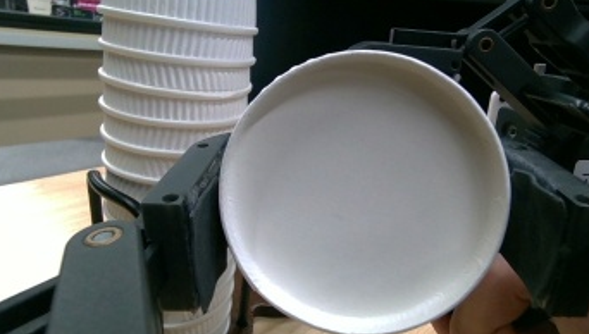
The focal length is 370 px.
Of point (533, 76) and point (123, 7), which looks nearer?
point (533, 76)

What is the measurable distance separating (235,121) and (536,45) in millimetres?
140

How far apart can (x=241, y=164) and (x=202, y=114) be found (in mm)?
103

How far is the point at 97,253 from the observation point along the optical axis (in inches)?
2.60

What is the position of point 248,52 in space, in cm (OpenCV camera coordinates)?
(-2.4, -6.1, 19.8)

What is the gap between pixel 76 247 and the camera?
68 millimetres

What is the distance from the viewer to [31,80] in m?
1.335

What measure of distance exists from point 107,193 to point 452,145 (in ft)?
0.557

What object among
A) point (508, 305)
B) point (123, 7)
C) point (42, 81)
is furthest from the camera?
point (42, 81)

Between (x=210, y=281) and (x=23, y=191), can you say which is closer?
(x=210, y=281)

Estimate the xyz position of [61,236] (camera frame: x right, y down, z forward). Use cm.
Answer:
(-22.0, 6.6, 36.7)

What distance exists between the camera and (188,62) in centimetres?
17.1

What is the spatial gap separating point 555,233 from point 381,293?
38mm

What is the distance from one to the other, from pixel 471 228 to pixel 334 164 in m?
0.034

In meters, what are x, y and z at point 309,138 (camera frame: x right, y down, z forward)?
(0.004, -0.007, 0.090)

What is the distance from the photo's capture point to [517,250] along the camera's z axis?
8.3cm

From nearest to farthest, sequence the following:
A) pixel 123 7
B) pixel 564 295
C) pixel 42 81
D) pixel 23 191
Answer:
pixel 564 295
pixel 123 7
pixel 23 191
pixel 42 81

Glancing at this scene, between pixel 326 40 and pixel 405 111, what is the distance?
1.382 m

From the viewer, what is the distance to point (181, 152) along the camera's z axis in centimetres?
18.5

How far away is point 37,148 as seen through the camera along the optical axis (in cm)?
215.8

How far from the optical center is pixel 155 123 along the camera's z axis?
0.583 ft

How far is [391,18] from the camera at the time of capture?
117.3cm
